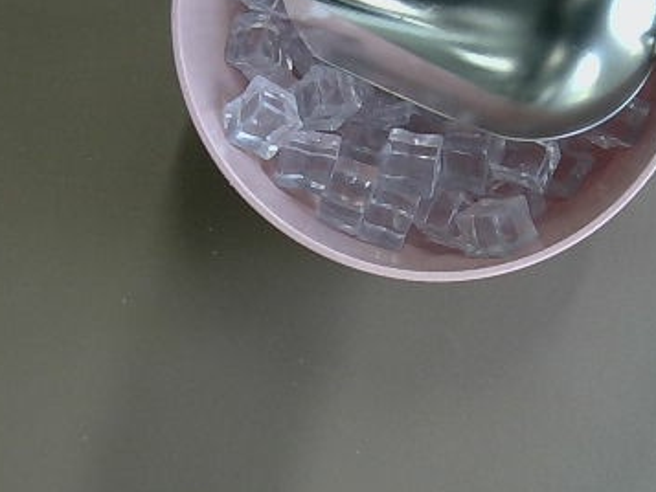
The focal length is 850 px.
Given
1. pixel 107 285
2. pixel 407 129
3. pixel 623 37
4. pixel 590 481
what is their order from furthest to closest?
pixel 107 285 > pixel 590 481 > pixel 407 129 > pixel 623 37

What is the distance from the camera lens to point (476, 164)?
0.353m

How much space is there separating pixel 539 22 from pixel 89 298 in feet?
0.807

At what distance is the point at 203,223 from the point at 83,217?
58mm

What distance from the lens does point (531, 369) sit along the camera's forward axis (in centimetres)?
40.1

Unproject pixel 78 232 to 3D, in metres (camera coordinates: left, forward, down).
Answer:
(0.121, 0.424, -0.006)

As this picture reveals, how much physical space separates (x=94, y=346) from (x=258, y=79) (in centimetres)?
15.5

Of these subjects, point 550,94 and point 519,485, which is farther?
point 519,485

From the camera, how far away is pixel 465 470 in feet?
1.306

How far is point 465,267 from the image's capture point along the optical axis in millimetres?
325

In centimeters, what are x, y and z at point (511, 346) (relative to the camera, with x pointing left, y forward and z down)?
(-8.9, 40.3, 4.8)

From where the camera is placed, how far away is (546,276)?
40.5 cm

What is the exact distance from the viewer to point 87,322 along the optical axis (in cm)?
41.9

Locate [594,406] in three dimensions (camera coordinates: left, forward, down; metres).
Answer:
(-0.128, 0.397, 0.077)

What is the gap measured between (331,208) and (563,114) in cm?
10.4

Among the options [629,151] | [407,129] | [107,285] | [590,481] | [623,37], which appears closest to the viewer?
[623,37]

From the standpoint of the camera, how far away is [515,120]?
32.6 cm

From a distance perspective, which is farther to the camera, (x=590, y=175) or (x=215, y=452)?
(x=215, y=452)

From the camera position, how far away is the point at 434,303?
40.7 cm

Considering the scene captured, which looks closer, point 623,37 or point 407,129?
point 623,37

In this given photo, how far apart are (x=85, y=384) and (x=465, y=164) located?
0.691 feet

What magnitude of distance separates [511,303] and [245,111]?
15.5 centimetres

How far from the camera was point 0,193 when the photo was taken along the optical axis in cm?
42.8
